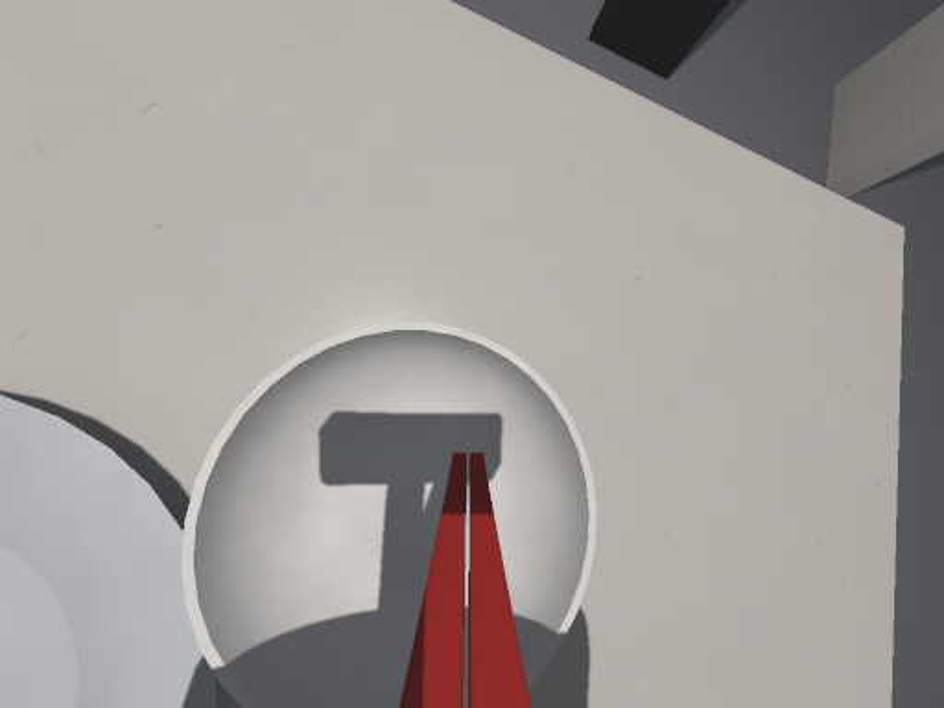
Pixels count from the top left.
In a straight line, how far is the bowl @ <364, 513> from the fingertips, in mm? -> About 58 mm.
Distance and direction, both horizontal and vertical, from the gripper's aim to the spot at pixel <360, 155>, in mm? -> 54 mm to the left, then 105 mm up.
Is the spot at pixel <207, 179> sitting left or right of the fingertips? -> Left.
Compute the x-y correction (end-effector frame, no approach) needed to point the gripper at the spot at pixel <334, 190>. (in mm) -> 64 mm to the left, then 88 mm up.
